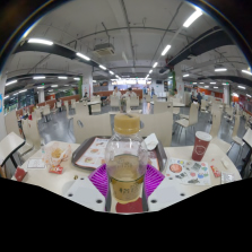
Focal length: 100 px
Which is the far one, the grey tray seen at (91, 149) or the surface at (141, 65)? surface at (141, 65)
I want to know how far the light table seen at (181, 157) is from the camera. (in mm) 402
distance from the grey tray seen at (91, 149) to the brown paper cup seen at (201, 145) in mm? 543
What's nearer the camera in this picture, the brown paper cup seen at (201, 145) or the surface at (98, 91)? brown paper cup seen at (201, 145)
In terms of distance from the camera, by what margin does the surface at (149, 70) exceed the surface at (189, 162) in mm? 6425
